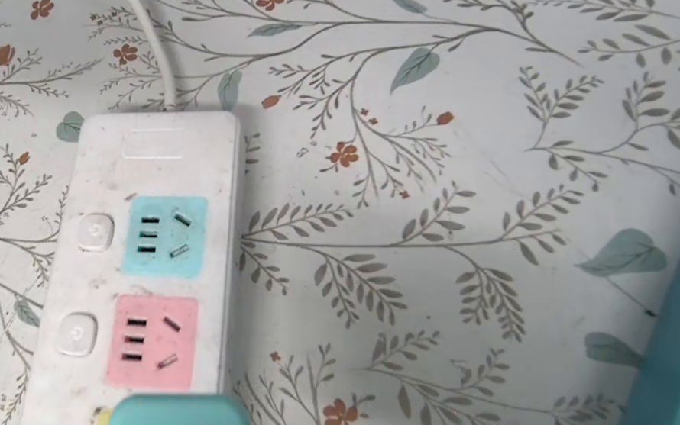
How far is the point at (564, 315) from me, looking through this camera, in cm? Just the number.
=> 24.2
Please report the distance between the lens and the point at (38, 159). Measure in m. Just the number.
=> 0.247
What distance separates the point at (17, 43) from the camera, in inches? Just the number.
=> 10.9
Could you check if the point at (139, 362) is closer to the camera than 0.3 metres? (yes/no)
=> yes
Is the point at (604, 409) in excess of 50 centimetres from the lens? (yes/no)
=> no
